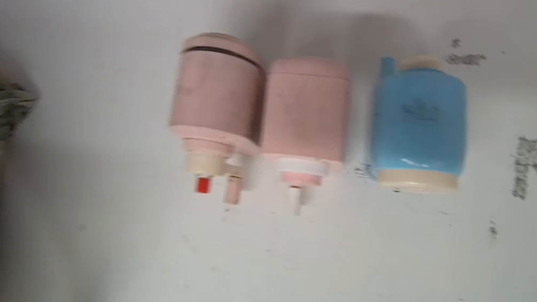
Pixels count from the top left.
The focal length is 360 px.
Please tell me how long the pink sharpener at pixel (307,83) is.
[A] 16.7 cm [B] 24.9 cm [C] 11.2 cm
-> C
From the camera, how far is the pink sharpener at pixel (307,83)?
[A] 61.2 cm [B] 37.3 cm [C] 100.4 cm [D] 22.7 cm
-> D
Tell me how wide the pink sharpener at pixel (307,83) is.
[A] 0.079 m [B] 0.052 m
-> B
